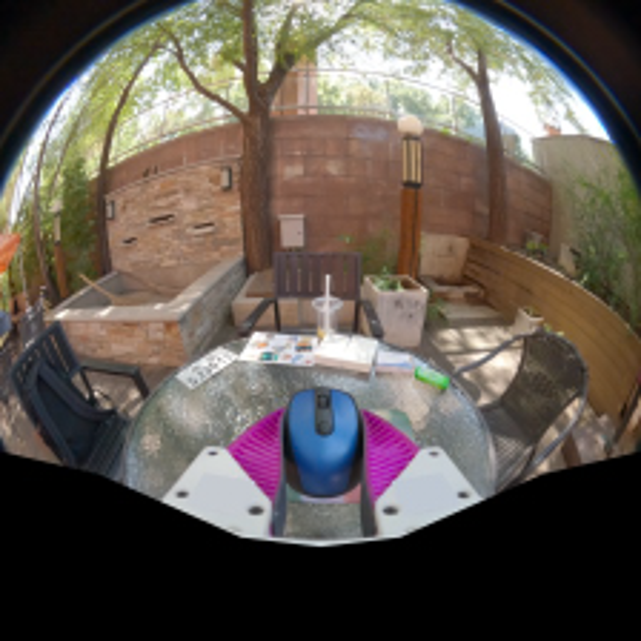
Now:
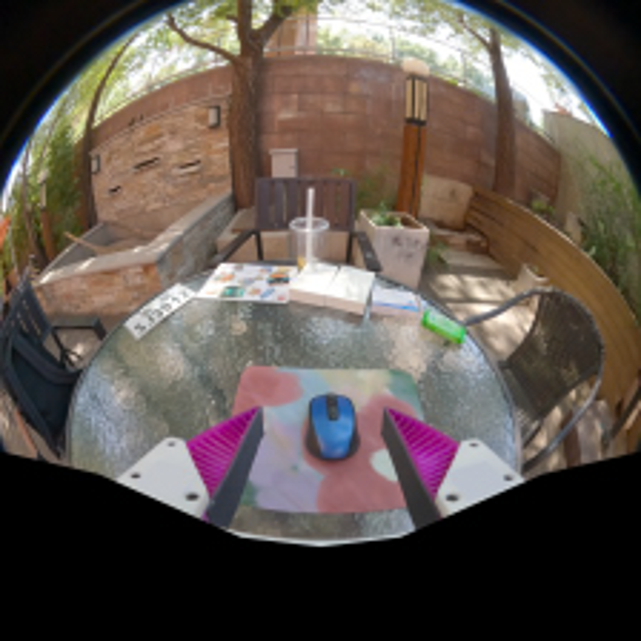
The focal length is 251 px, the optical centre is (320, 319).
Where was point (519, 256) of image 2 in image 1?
[515, 300]
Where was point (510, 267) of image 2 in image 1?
[508, 313]
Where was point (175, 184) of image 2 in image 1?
[190, 244]
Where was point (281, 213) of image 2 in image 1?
[296, 284]
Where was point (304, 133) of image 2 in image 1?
[310, 198]
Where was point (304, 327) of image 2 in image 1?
[327, 384]
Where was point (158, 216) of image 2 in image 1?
[173, 273]
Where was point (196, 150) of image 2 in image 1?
[209, 211]
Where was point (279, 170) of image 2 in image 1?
[288, 236]
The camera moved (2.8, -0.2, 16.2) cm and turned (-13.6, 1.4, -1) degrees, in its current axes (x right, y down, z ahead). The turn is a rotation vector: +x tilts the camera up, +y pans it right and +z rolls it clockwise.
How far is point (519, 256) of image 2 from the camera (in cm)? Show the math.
Match in image 1: (515, 300)
Lens distortion: too large to triangulate
Depth by eye ≈ 206.0 cm
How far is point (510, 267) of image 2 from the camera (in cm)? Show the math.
Match in image 1: (508, 313)
Lens distortion: too large to triangulate
Depth by eye ≈ 223.9 cm
